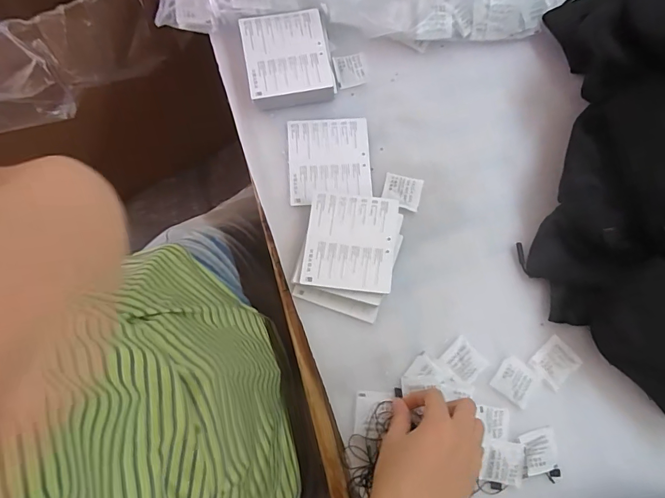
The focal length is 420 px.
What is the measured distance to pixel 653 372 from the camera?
0.39m

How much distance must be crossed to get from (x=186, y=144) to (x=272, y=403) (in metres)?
1.01

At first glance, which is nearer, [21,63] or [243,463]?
[243,463]

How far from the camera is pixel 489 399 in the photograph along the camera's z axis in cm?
40.5

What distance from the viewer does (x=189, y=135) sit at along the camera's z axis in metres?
1.25

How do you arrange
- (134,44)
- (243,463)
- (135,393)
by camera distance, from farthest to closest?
(134,44)
(243,463)
(135,393)

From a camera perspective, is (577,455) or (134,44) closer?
(577,455)

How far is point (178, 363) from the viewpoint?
0.35 m

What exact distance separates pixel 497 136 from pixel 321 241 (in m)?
0.24

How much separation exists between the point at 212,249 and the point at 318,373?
209mm

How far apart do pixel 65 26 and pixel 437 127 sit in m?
0.67

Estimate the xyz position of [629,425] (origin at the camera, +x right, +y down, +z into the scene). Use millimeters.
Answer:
(304, 182, 399)

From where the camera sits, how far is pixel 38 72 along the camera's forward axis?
0.72 m

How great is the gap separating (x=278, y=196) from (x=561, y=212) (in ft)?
0.99

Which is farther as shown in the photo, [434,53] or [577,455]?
[434,53]

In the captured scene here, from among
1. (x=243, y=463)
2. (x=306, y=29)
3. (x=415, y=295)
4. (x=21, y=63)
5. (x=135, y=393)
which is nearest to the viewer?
(x=135, y=393)

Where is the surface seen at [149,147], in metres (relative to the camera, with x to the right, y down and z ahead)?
(-0.516, -0.291, 1.241)

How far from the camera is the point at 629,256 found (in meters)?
0.38

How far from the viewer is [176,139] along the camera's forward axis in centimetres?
124.8

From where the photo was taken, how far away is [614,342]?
1.294ft

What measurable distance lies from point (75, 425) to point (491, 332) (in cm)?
35.1

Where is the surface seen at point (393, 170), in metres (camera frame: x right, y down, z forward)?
(0.069, -0.088, 0.462)

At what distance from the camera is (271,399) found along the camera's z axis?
43.9cm
